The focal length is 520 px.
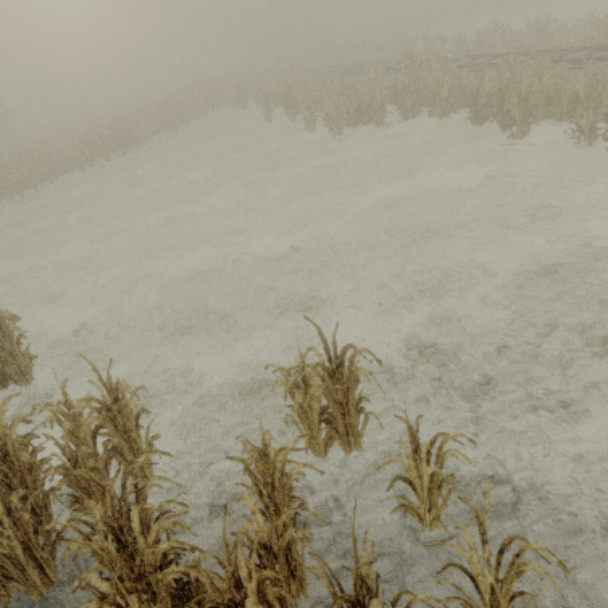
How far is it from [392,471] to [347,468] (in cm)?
51

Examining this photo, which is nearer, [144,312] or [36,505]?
[36,505]

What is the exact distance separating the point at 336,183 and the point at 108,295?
800 centimetres

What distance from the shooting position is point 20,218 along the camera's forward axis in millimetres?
22704

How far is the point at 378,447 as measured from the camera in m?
6.13

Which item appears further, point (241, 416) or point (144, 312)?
point (144, 312)

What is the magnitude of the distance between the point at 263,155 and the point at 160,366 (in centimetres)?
1547

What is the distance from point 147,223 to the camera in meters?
17.4

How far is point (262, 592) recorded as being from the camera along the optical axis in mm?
3494

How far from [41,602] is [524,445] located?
213 inches

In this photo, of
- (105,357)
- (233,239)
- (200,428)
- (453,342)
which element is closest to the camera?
(200,428)

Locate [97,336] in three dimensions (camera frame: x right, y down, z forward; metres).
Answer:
(-4.41, 0.70, 10.57)

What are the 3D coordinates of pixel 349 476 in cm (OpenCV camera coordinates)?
(49, 197, 580)

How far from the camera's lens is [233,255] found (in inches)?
516

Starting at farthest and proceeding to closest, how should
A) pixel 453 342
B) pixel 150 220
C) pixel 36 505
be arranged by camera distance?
pixel 150 220 > pixel 453 342 > pixel 36 505

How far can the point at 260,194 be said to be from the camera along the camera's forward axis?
17474 mm

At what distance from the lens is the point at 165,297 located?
1166 cm

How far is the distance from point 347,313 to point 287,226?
5481 mm

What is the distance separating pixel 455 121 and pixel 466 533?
61.8 ft

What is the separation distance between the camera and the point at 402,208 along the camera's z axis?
13411 millimetres

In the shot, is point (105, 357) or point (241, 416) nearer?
point (241, 416)
